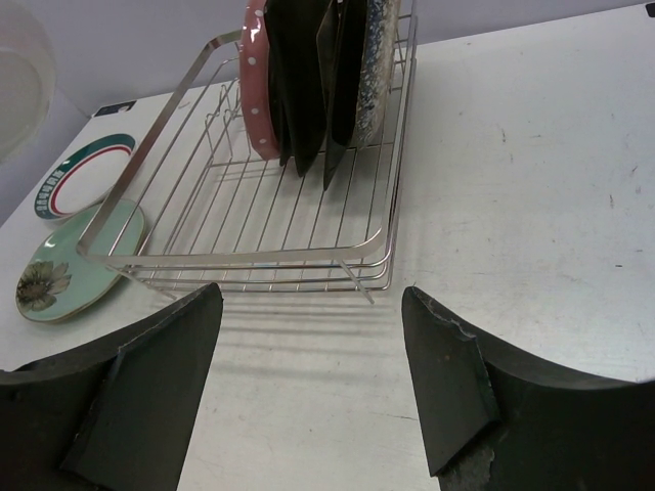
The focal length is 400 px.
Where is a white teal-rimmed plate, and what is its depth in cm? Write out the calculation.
Pixel: (80, 181)
Opposite edges: (39, 216), (132, 138)
Apparent span = √((132 - 39)² + (216 - 138)²) = 121 px
Physical span ≈ 19.7 cm
Distance = focal length × physical span / apparent span = 400 × 19.7 / 121 = 65.1 cm
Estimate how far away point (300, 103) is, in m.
0.389
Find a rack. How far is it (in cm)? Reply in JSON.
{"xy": [247, 225], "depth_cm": 49.5}
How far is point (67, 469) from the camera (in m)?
0.066
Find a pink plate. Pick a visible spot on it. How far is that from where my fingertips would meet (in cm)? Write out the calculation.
Where the fingertips would meet: pixel (310, 296), depth ≈ 14.9 cm
Pink plate: pixel (253, 55), depth ≈ 38.6 cm
Ahead = object depth - fingertip depth = 38.6 - 14.9 = 23.7 cm
Right of the fingertips ≈ -6.6 cm
Down from the fingertips ≈ -20.6 cm
Distance = √(ahead² + right² + down²) = √(23.7² + (-6.6)² + (-20.6)²) = 32.1 cm
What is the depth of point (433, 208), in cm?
41.8
